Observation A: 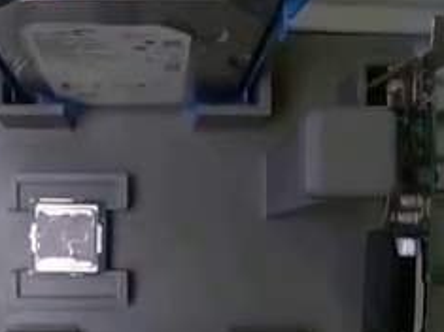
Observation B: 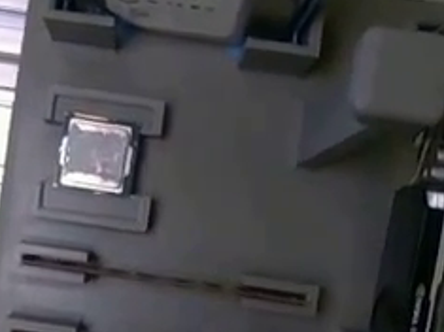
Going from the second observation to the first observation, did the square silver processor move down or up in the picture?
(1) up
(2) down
2
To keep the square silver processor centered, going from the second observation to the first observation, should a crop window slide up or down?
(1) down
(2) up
1
